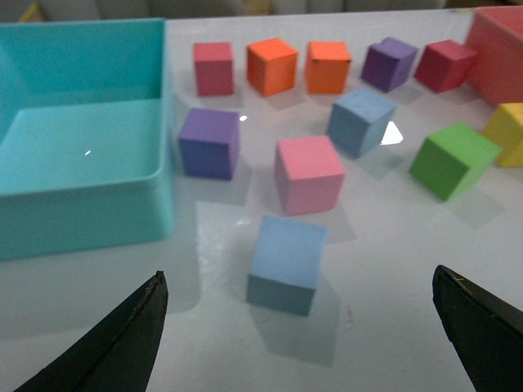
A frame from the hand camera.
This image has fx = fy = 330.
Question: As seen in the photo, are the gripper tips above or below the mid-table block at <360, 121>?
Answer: below

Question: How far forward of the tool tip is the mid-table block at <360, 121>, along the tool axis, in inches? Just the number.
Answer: 12.3

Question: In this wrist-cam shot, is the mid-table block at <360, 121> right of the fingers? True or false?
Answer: true

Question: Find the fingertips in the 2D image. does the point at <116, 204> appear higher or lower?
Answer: higher

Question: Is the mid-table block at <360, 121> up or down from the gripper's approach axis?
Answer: down

